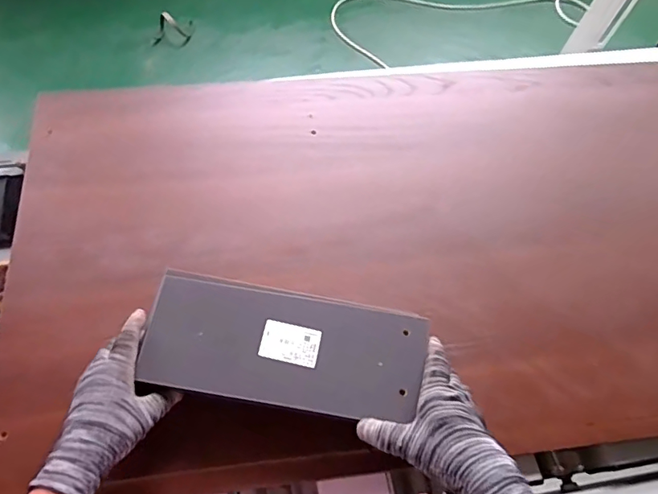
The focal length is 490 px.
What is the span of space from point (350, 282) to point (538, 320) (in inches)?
9.03

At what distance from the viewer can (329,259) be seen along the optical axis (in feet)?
2.128

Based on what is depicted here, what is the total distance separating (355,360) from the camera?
510mm

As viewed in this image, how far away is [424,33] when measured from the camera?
88.98 inches

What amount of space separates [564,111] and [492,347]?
1.446 ft

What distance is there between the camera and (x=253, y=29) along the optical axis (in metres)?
2.088

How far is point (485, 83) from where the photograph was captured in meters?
0.821

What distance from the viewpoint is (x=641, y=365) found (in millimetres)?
605

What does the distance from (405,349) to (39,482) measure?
0.359 metres

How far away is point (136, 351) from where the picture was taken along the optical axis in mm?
477

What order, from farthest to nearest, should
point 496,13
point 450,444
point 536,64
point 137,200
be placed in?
point 496,13, point 536,64, point 137,200, point 450,444

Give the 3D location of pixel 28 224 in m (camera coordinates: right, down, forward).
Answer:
(-0.374, -0.028, 0.584)

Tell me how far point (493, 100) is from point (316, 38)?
58.74 inches

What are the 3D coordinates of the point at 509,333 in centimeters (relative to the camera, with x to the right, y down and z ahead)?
(21.4, 10.3, 59.7)

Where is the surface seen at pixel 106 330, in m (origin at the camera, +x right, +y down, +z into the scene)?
(-0.256, 0.096, 0.545)

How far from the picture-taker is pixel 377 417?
484mm

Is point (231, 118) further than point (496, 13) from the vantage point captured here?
No

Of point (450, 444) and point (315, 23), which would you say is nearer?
point (450, 444)

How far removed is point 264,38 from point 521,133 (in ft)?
5.176

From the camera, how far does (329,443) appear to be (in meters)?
0.522

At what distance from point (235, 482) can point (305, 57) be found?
71.69 inches

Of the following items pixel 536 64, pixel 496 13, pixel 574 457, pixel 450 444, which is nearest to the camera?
pixel 450 444

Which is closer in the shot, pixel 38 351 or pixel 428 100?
pixel 38 351
